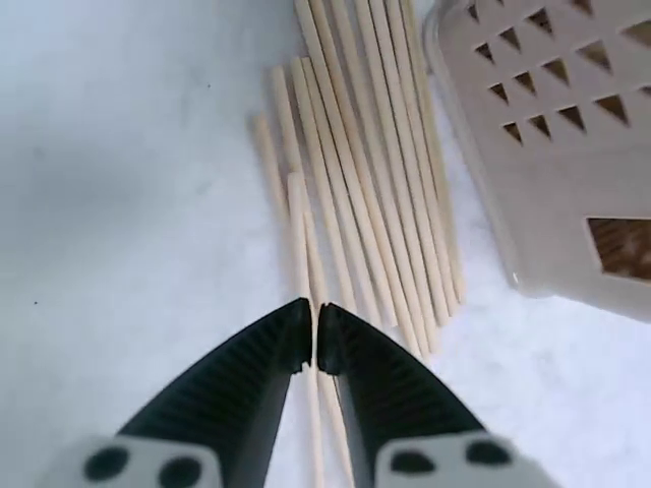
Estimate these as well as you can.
please estimate depth for the spot at [354, 242] About 20.7cm
Find the distance between the spot at [354, 242] and the spot at [176, 369]. About 9.3cm
Report the depth difference of the spot at [493, 163] with respect to the spot at [120, 471]. About 13.9cm
